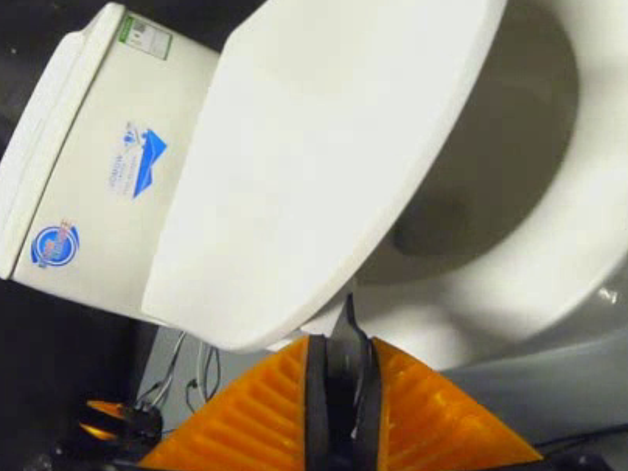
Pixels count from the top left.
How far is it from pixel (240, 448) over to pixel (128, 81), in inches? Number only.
20.2
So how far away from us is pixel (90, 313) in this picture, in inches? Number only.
52.6
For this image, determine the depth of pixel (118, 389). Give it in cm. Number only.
137.9
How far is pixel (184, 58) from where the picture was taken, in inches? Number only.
21.5
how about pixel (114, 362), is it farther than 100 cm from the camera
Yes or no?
yes
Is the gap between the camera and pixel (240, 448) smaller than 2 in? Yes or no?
no
